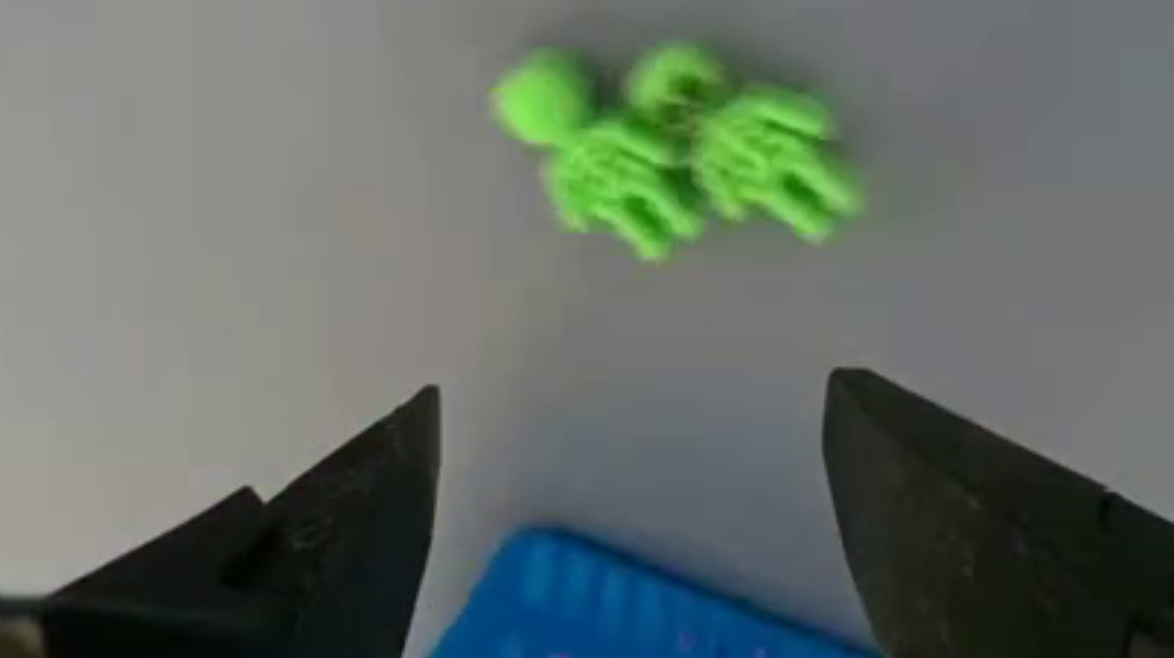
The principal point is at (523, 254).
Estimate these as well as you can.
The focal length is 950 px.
Hey, could you tell me where the small green skeleton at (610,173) sits relative to the gripper camera? Give me x, y, z in cm, with the axes defined as x right, y down, z forward.
1.3, -1.2, 13.8

position of the green ball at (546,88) wrt camera, x right, y down, z forward, units cm?
0.3, -2.3, 13.4

